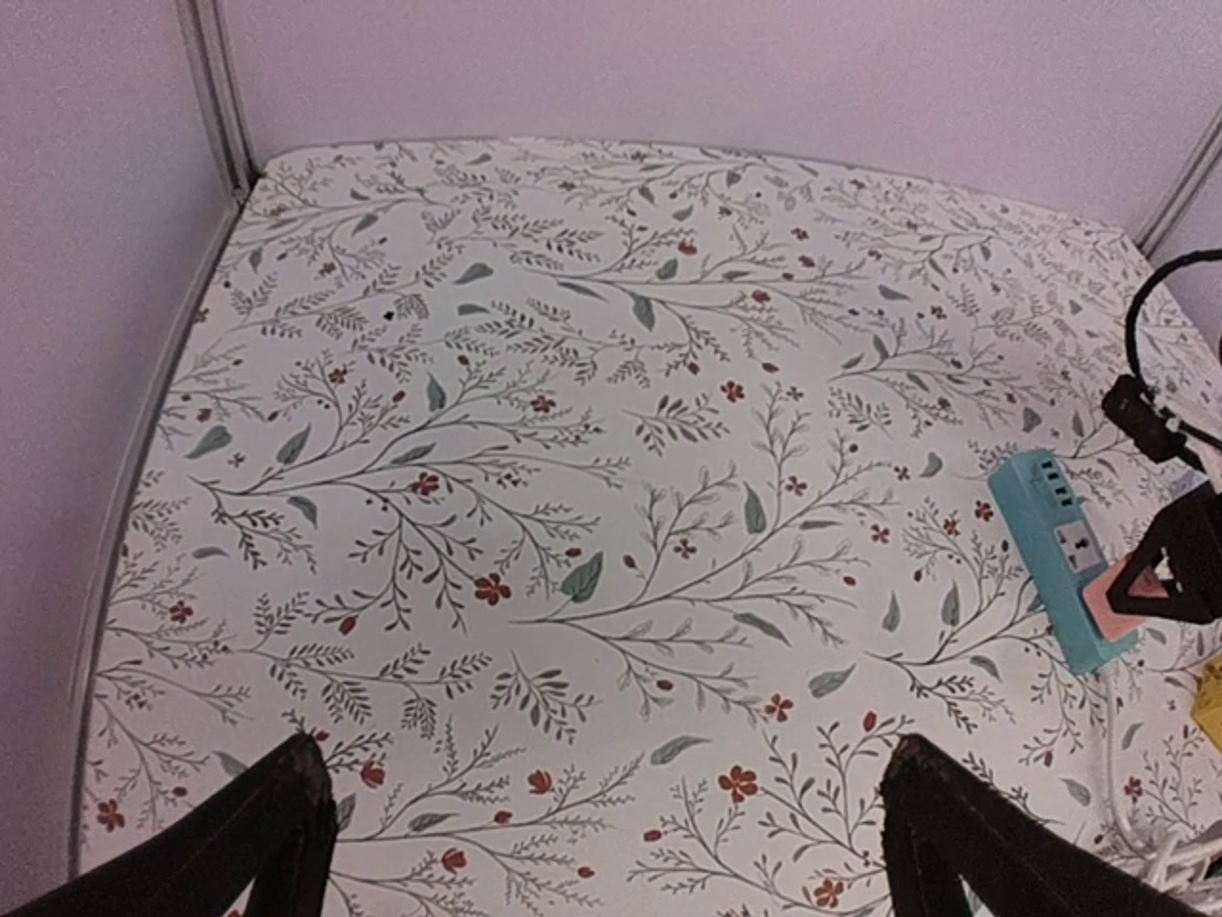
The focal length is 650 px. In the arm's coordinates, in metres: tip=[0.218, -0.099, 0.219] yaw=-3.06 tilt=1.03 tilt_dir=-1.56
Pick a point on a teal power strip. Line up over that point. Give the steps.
Teal power strip: pixel (1058, 545)
Where the gripper would land: (554, 816)
Error right in the picture ≈ 0.319 m
Error up in the picture ≈ 0.136 m
Picture right, in the arm's axes = (cos(yaw), sin(yaw)) = (cos(-3.06), sin(-3.06)) = (-0.997, -0.082)
Picture up, in the arm's axes = (-sin(yaw), cos(yaw)) = (0.082, -0.997)
Move = error right · picture right + error up · picture up = 0.319 · (-0.997, -0.082) + 0.136 · (0.082, -0.997) = (-0.307, -0.162) m
New position = tip + move = (0.218, -0.099) + (-0.307, -0.162) = (-0.089, -0.261) m
Length of the move = √((-0.307)² + (-0.162)²) = 0.347 m
Lined up already (within 0.02 m)? 0.347 ≥ 0.02, so no
